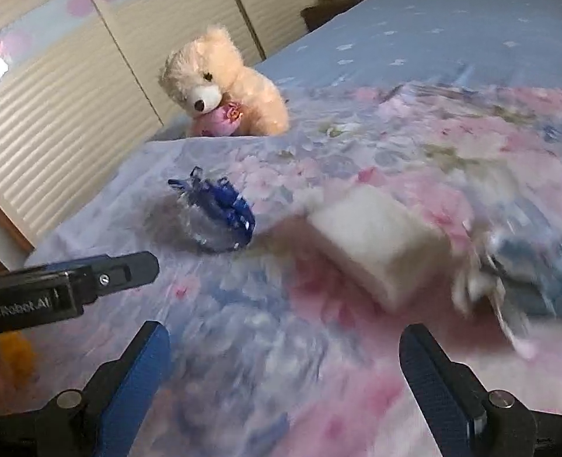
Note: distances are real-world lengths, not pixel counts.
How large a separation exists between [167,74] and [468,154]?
0.414 metres

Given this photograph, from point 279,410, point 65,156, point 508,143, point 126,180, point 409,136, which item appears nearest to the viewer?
point 279,410

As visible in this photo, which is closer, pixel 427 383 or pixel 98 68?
pixel 427 383

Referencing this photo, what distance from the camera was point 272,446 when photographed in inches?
5.94

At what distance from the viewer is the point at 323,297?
0.212 m

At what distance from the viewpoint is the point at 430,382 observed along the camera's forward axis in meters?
0.086

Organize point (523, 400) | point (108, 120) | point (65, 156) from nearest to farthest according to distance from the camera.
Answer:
point (523, 400)
point (65, 156)
point (108, 120)

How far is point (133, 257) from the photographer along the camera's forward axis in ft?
0.615

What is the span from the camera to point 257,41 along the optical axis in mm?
1810

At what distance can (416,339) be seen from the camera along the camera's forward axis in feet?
0.326

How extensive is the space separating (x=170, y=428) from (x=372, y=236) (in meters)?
0.158

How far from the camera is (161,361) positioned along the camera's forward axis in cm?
10.6

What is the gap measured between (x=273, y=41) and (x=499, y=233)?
6.790 feet

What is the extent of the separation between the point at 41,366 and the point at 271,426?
9.18 inches

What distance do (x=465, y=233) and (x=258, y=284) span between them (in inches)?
5.50

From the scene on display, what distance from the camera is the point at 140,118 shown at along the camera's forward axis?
1.410m

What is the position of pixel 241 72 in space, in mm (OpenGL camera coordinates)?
(-56, 223, -480)

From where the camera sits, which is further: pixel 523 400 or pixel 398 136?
pixel 398 136

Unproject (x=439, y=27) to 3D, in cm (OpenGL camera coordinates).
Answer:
(42.8, 54.4, -79.3)

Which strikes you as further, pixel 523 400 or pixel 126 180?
pixel 126 180

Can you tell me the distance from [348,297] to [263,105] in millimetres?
379

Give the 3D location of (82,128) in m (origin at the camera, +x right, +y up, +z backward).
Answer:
(-0.780, 0.393, -1.222)

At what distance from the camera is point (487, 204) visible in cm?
21.1
